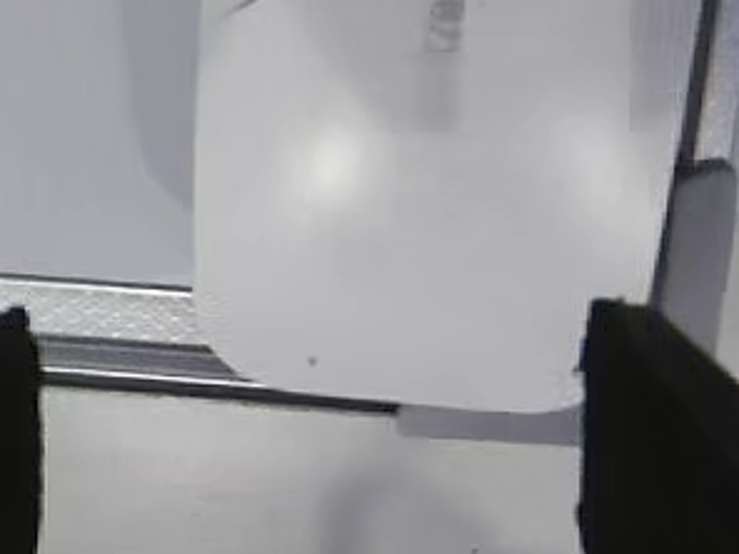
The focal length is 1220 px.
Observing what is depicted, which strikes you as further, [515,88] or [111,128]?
[111,128]

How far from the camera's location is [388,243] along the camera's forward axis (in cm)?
16.8

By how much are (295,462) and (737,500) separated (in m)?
0.145

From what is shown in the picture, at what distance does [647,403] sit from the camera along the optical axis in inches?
4.08

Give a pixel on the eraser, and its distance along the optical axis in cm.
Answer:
(435, 46), 15.5 cm

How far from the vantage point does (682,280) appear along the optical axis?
194mm

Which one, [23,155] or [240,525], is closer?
[23,155]

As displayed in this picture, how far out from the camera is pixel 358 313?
173mm

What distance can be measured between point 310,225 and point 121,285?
0.166 feet

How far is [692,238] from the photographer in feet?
0.631

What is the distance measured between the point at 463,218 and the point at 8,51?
80mm

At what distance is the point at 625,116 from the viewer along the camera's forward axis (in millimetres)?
160

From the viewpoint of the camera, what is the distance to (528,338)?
17.4 centimetres

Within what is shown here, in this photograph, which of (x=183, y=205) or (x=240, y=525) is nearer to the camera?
(x=183, y=205)

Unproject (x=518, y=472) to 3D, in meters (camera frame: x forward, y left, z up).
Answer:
(0.227, -0.026, -0.035)

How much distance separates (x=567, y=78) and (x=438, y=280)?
0.109ft

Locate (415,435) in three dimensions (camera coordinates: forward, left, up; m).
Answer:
(0.218, -0.008, -0.027)

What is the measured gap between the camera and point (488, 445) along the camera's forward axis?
0.738ft
